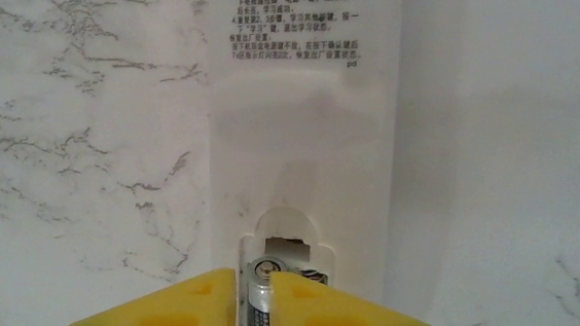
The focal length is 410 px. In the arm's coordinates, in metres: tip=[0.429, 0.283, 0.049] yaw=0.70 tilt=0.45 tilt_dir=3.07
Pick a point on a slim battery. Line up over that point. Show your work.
Slim battery: at (261, 280)
Going straight down, the gripper lands at: (263, 276)
Offset right in the image ~ -0.001 m
Offset up in the image ~ -0.001 m
Image right, in the arm's axes = (cos(yaw), sin(yaw)) = (cos(0.70), sin(0.70)) = (0.765, 0.644)
Image up, in the arm's axes = (-sin(yaw), cos(yaw)) = (-0.644, 0.765)
Move = offset right * image right + offset up * image up = -0.001 * (0.765, 0.644) + (-0.001) * (-0.644, 0.765) = (0.000, -0.001) m
New position = tip + move = (0.429, 0.283) + (0.000, -0.001) = (0.429, 0.282) m
Length of the move = sqrt(0.000**2 + (-0.001)**2) = 0.001 m
Lined up before moving (within 0.02 m)? 0.001 < 0.02, so yes
